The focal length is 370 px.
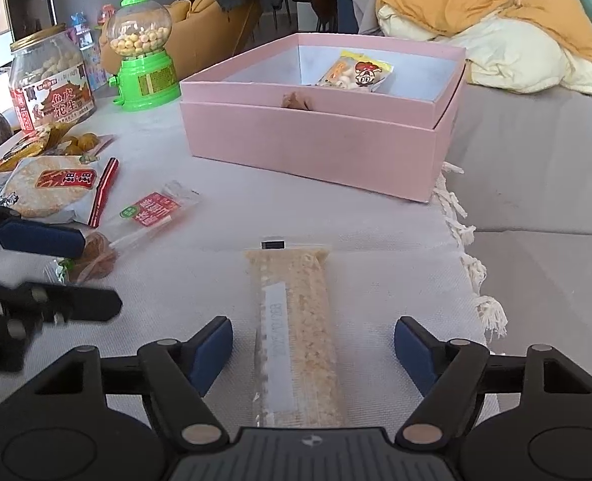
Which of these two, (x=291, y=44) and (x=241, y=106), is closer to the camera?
(x=241, y=106)

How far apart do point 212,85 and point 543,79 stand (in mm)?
634

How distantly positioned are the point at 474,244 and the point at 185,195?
266 millimetres

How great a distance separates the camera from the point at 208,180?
0.270 m

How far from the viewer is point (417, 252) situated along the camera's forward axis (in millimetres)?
197

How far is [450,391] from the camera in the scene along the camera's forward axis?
0.069 metres

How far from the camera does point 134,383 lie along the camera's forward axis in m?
0.079

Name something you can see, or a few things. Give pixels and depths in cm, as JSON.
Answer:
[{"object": "pink box", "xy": [315, 148], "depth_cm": 24.0}, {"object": "long cereal bar", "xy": [294, 329], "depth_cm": 13.1}]

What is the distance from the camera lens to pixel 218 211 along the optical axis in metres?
0.238

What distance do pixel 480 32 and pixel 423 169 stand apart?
0.656 meters

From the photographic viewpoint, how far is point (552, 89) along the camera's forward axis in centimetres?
59.5

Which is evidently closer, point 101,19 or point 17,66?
point 17,66

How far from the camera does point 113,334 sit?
167mm

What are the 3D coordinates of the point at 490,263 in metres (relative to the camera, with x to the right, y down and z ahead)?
(0.176, 0.022, 0.308)

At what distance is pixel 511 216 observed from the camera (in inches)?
14.16

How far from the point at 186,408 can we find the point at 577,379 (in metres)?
0.085

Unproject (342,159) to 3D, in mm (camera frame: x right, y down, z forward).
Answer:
(30, -52, 236)

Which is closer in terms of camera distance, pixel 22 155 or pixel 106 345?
pixel 106 345
